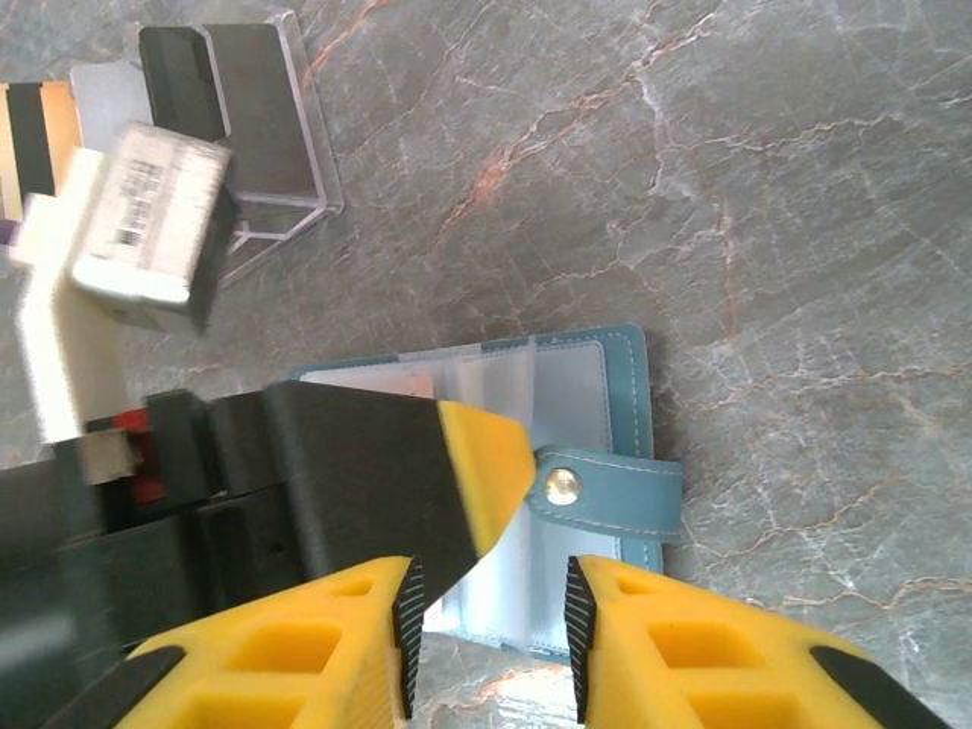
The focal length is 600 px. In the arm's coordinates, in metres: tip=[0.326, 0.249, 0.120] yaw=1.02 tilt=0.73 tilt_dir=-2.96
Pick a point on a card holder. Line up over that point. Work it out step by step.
Card holder: pixel (574, 386)
Spot straight below the gripper: (640, 507)
Error right in the picture ≈ -0.022 m
Error up in the picture ≈ 0.032 m
Picture right, in the arm's axes = (cos(yaw), sin(yaw)) = (cos(1.02), sin(1.02)) = (0.523, 0.852)
Picture up, in the arm's axes = (-sin(yaw), cos(yaw)) = (-0.852, 0.523)
Move = error right × picture right + error up × picture up = -0.022 × (0.523, 0.852) + 0.032 × (-0.852, 0.523) = (-0.039, -0.002) m
Goal = tip + move = (0.326, 0.249) + (-0.039, -0.002) = (0.287, 0.247) m
Length of the move = √((-0.039)² + (-0.002)²) = 0.039 m
Lined up before the move (within 0.02 m)? 0.039 ≥ 0.02, so no
